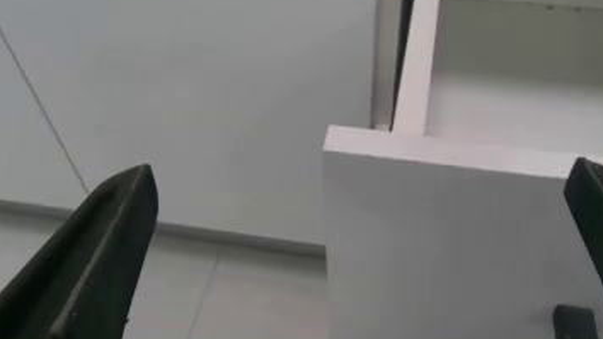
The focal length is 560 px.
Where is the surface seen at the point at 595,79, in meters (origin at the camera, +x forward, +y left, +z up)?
(0.538, -0.289, 0.089)

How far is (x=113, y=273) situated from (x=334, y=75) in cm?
44.6

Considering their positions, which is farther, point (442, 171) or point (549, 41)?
point (549, 41)

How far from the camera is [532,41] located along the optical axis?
581 millimetres

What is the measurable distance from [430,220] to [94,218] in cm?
19.2

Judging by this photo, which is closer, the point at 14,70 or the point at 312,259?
the point at 14,70

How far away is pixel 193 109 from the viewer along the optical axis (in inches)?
23.85

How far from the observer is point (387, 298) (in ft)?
1.10

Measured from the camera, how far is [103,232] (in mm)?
107

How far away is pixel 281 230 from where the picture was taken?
0.73m

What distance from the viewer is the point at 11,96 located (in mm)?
646

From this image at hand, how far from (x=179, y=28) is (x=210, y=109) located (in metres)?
0.10

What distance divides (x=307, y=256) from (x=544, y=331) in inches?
20.53

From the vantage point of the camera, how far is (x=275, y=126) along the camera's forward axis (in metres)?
0.60

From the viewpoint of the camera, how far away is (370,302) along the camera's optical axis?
1.119 feet

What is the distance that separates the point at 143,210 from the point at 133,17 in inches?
17.78

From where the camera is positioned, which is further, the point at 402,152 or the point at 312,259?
the point at 312,259

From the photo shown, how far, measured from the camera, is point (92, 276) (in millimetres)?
98

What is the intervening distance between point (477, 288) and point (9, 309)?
27.1 cm

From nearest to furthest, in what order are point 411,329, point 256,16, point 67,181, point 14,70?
point 411,329, point 256,16, point 14,70, point 67,181

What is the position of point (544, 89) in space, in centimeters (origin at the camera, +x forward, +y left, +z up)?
(53.1, -23.4, 7.7)

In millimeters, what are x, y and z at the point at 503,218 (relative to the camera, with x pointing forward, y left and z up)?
(261, -97, -24)

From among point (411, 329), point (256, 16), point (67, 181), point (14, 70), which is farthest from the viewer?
point (67, 181)
